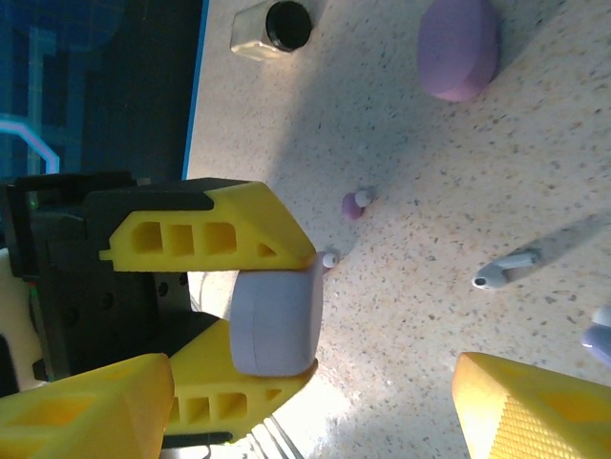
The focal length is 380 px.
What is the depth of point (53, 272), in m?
0.125
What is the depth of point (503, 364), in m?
0.081
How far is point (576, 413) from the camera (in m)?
0.070
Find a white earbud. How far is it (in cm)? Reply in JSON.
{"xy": [491, 277], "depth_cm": 19.1}
